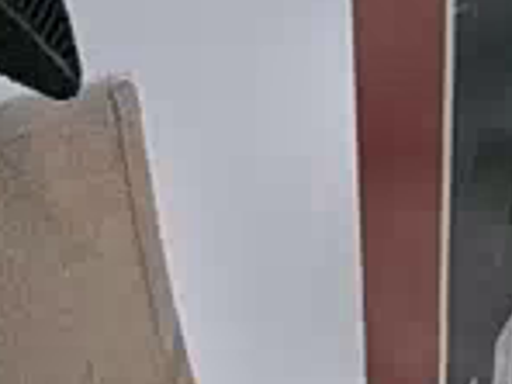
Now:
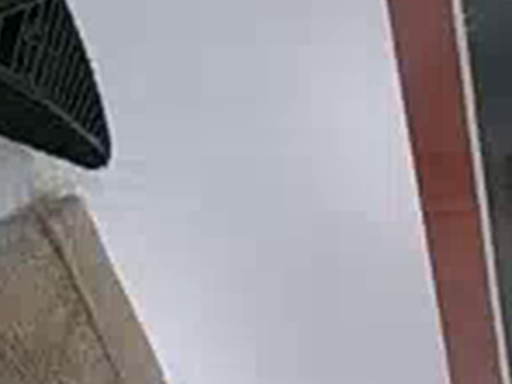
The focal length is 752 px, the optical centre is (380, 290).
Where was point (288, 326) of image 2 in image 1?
[239, 226]
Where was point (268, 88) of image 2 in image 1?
[249, 50]
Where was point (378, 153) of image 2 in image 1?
[327, 111]
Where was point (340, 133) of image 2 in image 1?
[299, 90]
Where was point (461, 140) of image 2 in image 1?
[435, 112]
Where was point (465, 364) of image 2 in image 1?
[406, 327]
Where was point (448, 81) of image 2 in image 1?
[431, 53]
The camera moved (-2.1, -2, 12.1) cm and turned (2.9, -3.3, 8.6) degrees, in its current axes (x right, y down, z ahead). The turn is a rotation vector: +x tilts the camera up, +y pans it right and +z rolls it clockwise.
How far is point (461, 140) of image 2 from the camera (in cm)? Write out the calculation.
Same point in image 1: (435, 112)
Lens distortion: small
Without the rotation = (435, 112) rotated by (-2.9, 3.3, -8.6) degrees = (453, 141)
Disparity in x = 453 − 461 = -8 px, too small to triangulate
Estimated depth ≈ 297.2 cm
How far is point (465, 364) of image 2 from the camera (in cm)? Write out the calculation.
Same point in image 1: (406, 327)
Lens distortion: small
Without the rotation = (406, 327) rotated by (-2.9, 3.3, -8.6) degrees = (458, 358)
Disparity in x = 458 − 465 = -7 px, too small to triangulate
Estimated depth ≈ 311.7 cm
